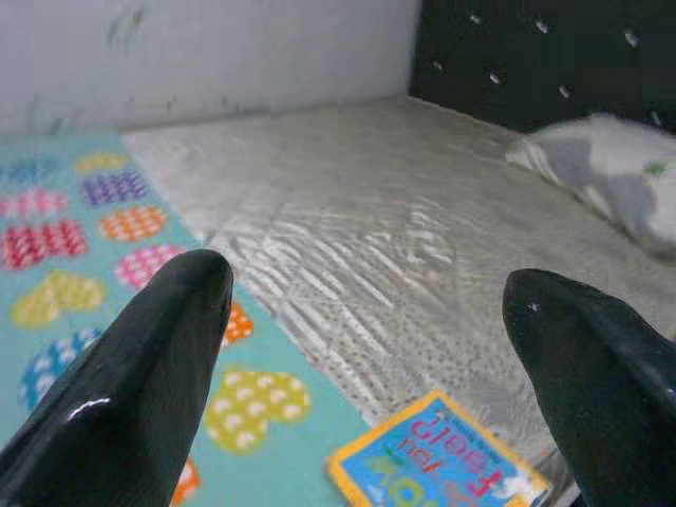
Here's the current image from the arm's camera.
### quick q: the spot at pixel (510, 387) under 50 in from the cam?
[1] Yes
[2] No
[1] Yes

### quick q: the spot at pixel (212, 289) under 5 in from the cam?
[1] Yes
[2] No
[1] Yes

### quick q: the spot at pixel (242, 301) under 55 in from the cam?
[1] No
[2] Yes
[2] Yes

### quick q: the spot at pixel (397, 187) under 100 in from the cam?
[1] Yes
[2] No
[1] Yes

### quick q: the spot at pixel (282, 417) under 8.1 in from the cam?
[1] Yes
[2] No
[2] No

